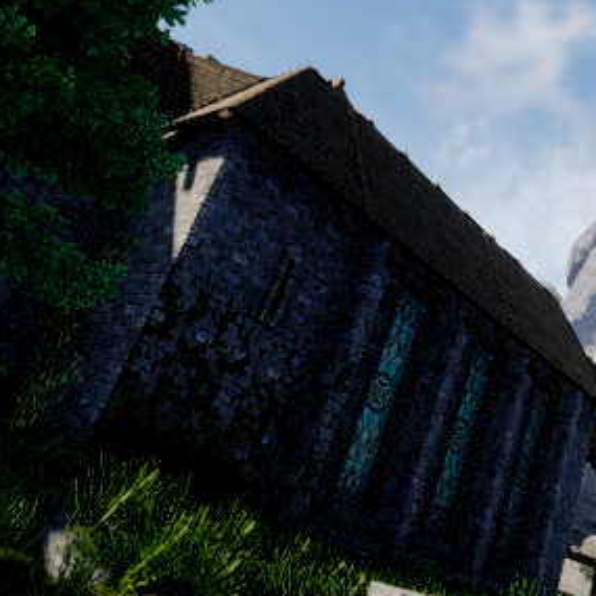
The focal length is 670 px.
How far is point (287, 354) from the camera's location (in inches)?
500

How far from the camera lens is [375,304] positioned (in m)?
13.5

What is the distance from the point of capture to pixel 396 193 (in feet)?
49.2

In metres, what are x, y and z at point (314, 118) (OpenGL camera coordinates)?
(0.41, 3.70, -13.57)

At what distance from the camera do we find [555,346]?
18.8 m

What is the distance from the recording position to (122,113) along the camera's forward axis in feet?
17.1

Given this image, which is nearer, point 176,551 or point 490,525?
point 176,551

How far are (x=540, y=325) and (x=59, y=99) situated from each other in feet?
53.0

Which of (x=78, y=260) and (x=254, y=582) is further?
(x=254, y=582)

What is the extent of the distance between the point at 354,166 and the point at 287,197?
2082 mm

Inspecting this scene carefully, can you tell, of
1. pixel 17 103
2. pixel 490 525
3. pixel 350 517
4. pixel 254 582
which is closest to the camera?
pixel 17 103

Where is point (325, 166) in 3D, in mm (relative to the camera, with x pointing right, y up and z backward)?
(591, 2566, -12809)

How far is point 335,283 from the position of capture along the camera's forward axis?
13407 millimetres

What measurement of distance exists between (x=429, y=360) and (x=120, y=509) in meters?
8.70

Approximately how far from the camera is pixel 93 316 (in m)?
12.5

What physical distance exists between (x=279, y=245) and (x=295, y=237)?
426mm

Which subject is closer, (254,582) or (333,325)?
(254,582)

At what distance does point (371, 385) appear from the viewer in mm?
13642

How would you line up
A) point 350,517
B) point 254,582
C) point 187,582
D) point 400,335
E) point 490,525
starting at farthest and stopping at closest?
point 490,525 → point 400,335 → point 350,517 → point 254,582 → point 187,582

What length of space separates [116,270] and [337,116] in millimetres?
10119

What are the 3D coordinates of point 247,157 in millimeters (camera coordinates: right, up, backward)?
(-817, 2529, -12051)

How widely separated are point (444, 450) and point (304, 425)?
4.05m

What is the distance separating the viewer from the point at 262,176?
1225 cm
